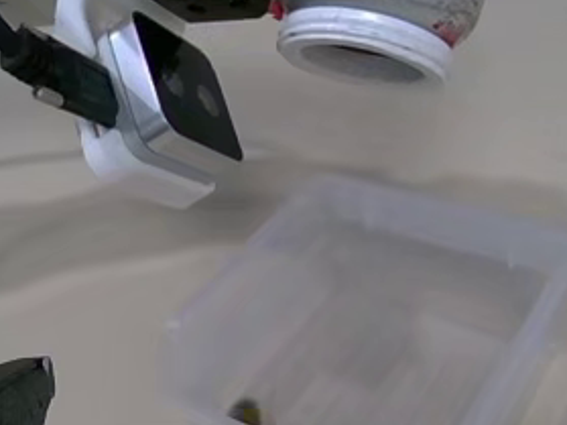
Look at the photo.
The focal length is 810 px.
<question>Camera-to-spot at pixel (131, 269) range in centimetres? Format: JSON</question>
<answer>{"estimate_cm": 35.1}</answer>
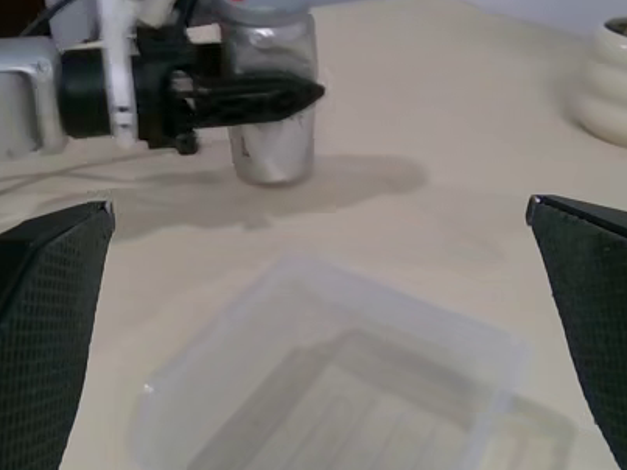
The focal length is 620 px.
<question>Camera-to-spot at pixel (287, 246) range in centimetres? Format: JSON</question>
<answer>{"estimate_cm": 36.3}</answer>
